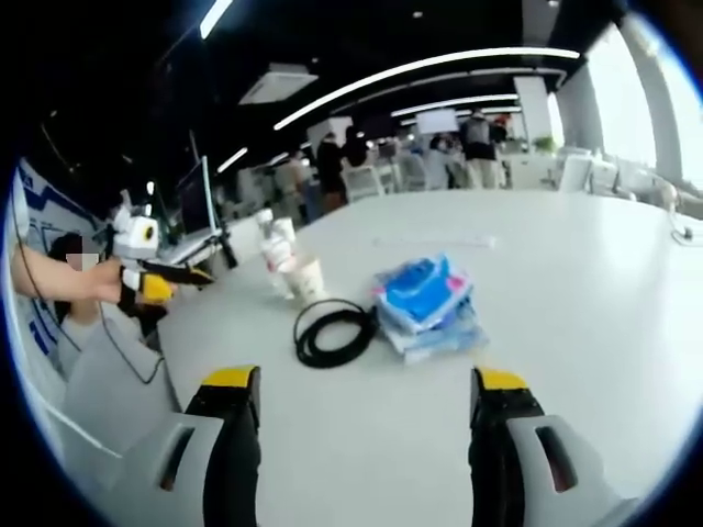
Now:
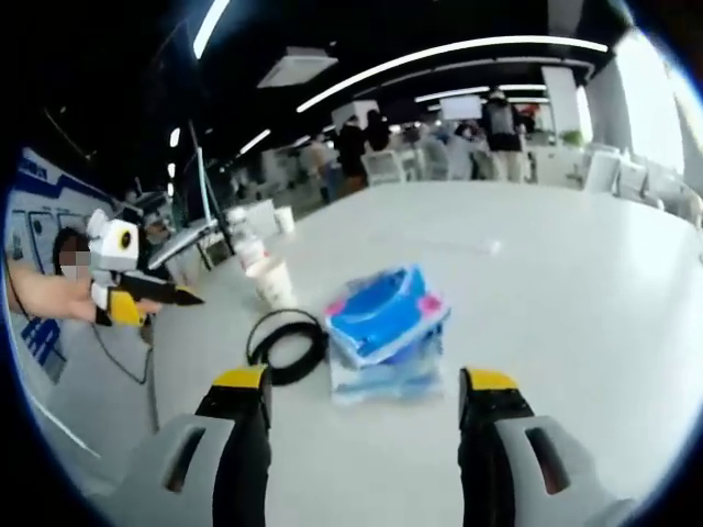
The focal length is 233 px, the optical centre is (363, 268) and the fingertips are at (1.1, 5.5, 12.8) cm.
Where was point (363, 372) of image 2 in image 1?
[419, 337]
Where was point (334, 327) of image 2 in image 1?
[388, 303]
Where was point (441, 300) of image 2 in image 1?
[463, 279]
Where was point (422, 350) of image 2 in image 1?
[459, 315]
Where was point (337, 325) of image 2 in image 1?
[391, 301]
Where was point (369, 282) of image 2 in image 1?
[395, 274]
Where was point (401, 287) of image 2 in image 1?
[434, 269]
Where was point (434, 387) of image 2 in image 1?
[481, 335]
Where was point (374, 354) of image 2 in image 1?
[425, 321]
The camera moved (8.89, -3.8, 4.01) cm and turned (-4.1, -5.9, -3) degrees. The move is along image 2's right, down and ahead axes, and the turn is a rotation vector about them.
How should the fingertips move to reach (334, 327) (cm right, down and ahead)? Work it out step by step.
Match in image 1: (388, 303)
Lens distortion: small
With the camera's turn undone = (388, 303) rotated by (4.1, 5.9, 3) degrees = (411, 288)
Disparity in x = 411 - 334 = 77 px
Pixels from centre = 411 - 363 = 48 px
Depth = (focal length * move right - pixels from centre * move ahead) / disparity = (233 * 8.89 - 48 * 4.01) / 77 = (2071.37 - 192.48) / 77 = 1878.89 / 77 = 24.4 cm
Right of the camera ≈ -3.1 cm
Down from the camera ≈ 6.4 cm
Offset = (right, down, depth) - fingertips = (-3.1, 6.4, 24.4) - (1.1, 5.5, 12.8) = (-4.2, 0.9, 11.6) cm
Between the fingers? no
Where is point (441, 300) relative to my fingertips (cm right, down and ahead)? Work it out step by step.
Match in image 1: (463, 279)
Lens distortion: too large to triangulate
Estimated depth ≈ 27.5 cm
Right of the camera ≈ 9.6 cm
Down from the camera ≈ 4.0 cm
Offset = (right, down, depth) - fingertips = (9.6, 4.0, 27.5) - (1.1, 5.5, 12.8) = (8.5, -1.5, 14.7) cm
Between the fingers? no
